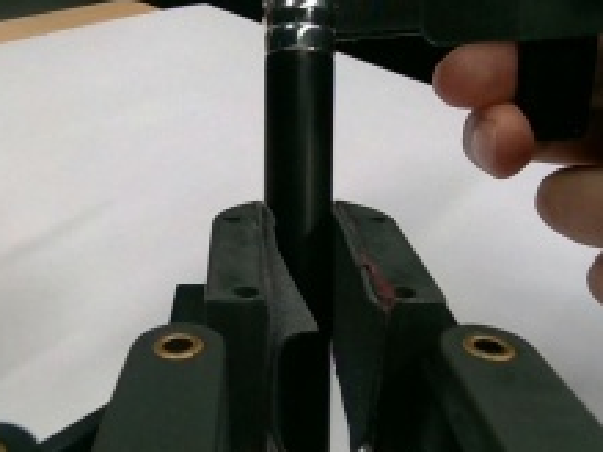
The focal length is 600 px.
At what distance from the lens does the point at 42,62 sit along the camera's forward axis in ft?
1.345

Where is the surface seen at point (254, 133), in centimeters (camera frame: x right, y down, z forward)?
(-3.0, -5.8, 37.7)

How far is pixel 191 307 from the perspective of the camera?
0.275 feet

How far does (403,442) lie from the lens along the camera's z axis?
7.5 centimetres

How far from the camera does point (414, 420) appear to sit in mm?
75

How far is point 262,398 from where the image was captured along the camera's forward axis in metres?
0.074

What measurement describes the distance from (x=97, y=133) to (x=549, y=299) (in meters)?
0.255

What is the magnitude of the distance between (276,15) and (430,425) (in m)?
0.060

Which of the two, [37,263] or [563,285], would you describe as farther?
[563,285]

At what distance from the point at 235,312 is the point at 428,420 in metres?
0.026

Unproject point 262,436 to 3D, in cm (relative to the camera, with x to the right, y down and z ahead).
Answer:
(-0.5, 2.5, 7.1)

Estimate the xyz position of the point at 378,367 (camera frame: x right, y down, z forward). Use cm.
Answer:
(0.9, 1.7, 7.4)

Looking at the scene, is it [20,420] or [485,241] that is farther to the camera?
[485,241]

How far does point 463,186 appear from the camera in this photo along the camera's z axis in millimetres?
369

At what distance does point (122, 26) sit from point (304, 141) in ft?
1.541

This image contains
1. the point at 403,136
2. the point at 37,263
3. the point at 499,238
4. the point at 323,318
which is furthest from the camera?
the point at 403,136

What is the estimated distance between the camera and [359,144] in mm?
391

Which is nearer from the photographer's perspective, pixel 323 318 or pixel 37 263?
pixel 323 318

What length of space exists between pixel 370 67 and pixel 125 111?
235 millimetres

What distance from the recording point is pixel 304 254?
9.2 cm

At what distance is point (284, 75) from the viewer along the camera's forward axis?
3.47 inches

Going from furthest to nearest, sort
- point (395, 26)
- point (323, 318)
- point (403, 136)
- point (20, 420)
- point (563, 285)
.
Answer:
point (403, 136), point (563, 285), point (20, 420), point (395, 26), point (323, 318)

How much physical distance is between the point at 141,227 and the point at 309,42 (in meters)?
0.205
